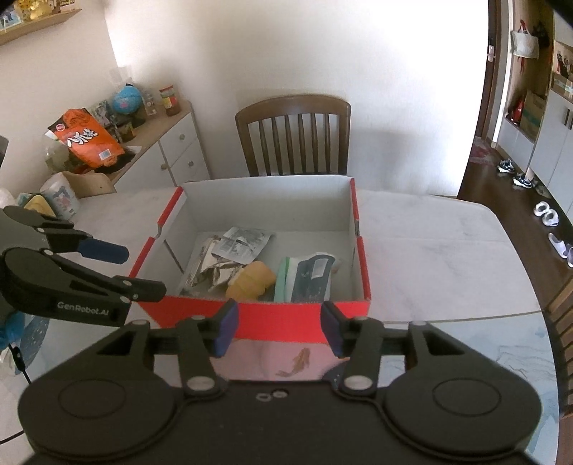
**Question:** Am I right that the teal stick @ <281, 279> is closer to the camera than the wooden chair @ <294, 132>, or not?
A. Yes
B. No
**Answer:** A.

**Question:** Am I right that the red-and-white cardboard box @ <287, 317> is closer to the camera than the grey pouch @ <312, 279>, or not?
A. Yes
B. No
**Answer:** A.

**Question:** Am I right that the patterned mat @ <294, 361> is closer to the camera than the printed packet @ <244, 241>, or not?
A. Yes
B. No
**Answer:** A.

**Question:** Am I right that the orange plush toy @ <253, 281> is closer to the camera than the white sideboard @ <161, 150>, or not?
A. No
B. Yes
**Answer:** B.

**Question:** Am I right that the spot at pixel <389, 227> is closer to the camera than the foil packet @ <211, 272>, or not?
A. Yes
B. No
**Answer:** B.

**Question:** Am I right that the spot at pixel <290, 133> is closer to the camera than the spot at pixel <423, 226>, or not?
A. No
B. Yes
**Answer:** A.

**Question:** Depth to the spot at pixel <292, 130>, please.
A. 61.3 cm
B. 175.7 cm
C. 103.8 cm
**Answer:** C.

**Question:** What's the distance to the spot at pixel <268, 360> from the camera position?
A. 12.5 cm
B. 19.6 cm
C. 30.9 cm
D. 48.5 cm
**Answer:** C.

